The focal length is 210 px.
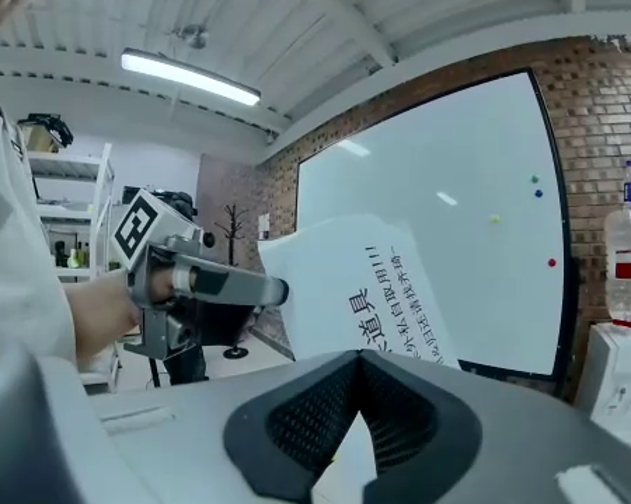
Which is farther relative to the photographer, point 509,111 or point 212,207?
point 212,207

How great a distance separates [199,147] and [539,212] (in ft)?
9.640

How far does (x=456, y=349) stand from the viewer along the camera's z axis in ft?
1.595

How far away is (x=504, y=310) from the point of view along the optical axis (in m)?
0.388

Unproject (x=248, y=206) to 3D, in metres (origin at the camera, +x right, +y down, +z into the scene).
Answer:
(-0.917, -0.612, 2.909)

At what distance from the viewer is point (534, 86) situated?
284mm

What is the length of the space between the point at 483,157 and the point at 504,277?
0.334 meters

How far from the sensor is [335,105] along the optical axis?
1.651m

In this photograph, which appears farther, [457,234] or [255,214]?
[255,214]

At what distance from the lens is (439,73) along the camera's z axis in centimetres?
94.5

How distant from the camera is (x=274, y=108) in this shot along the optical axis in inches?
83.67

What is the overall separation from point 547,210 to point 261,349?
2764 millimetres

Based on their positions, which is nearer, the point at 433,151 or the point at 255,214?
the point at 433,151

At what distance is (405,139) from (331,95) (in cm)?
153.6

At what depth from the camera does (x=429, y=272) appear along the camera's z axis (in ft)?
1.841

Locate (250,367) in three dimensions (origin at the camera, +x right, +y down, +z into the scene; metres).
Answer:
(-0.691, 1.142, 2.016)

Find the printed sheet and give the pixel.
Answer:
[368,297]

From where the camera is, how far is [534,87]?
284 mm
